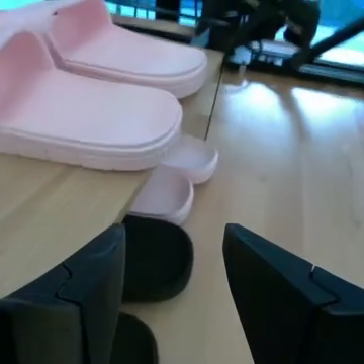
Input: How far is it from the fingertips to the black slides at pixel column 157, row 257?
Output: 222 millimeters, roughly.
